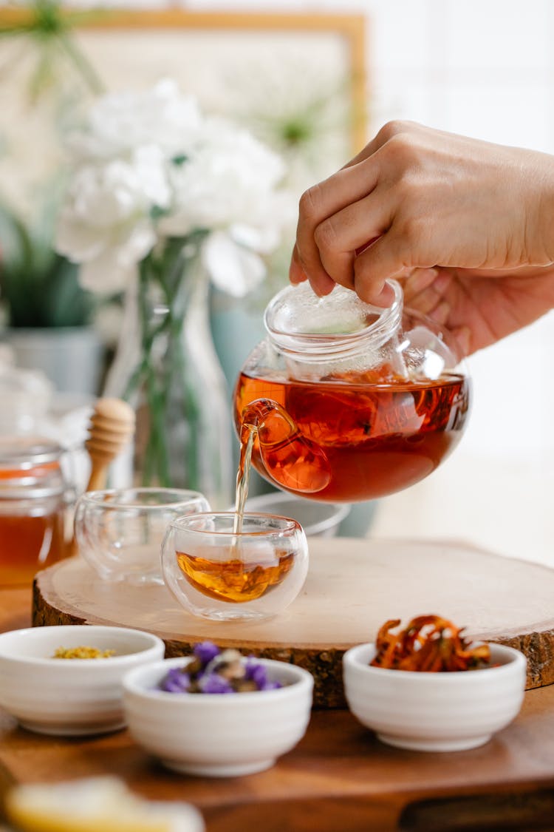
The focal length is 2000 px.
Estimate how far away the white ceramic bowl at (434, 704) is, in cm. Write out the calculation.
Edges: (345, 697), (524, 697)
Physical size ≈ 7.2 cm
Size in pixels = 524 − 345 = 179 px
Distance from the camera = focal length × physical size / size in pixels = 2000 × 7.2 / 179 = 80.4 cm
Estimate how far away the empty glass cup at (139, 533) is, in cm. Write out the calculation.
Edges: (76, 509), (209, 509)
Physical size ≈ 6.9 cm
Size in pixels = 209 − 76 = 133 px
Distance from the camera = focal length × physical size / size in pixels = 2000 × 6.9 / 133 = 103.8 cm
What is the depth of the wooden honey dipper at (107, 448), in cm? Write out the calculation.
Edges: (116, 399), (98, 490)
Physical size ≈ 5.3 cm
Size in pixels = √((116 − 98)² + (490 − 399)²) = 93 px
Distance from the camera = focal length × physical size / size in pixels = 2000 × 5.3 / 93 = 114.0 cm
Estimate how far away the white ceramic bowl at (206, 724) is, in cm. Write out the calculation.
Edges: (124, 712), (310, 718)
Physical size ≈ 7.3 cm
Size in pixels = √((310 − 124)² + (718 − 712)²) = 186 px
Distance from the camera = focal length × physical size / size in pixels = 2000 × 7.3 / 186 = 78.5 cm
